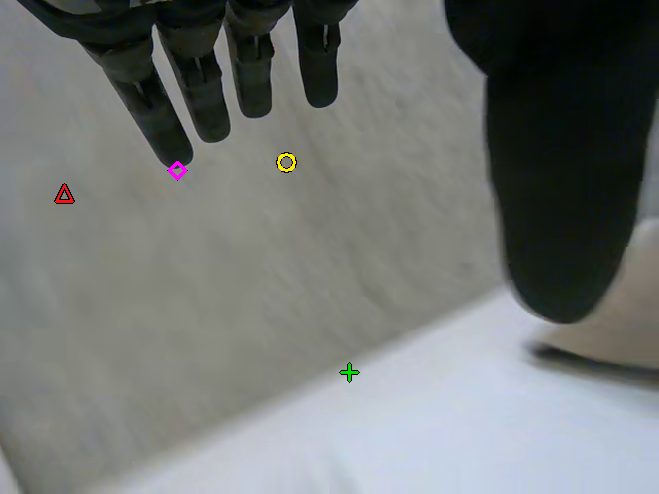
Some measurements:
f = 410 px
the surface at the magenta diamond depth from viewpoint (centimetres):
63.4
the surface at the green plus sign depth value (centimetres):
68.2
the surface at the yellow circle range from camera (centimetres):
67.4
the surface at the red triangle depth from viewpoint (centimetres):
59.7
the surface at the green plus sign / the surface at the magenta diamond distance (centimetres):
43.2
